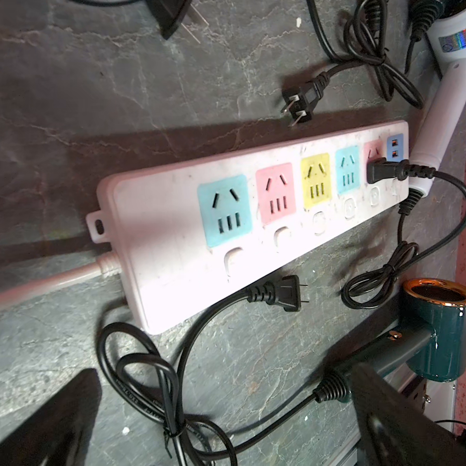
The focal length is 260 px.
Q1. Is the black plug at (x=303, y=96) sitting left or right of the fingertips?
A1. Right

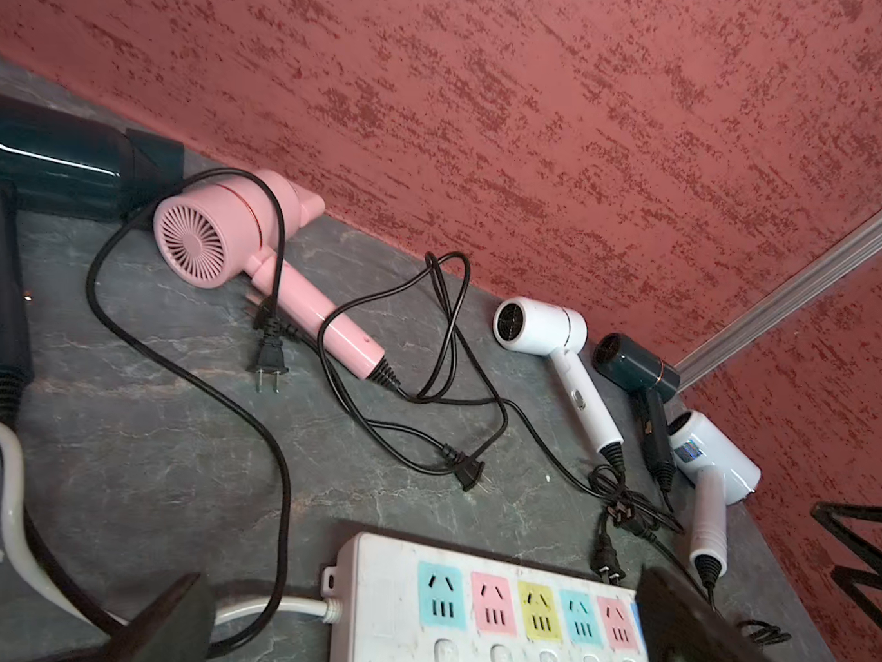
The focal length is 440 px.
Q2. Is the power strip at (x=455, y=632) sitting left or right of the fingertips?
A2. Right

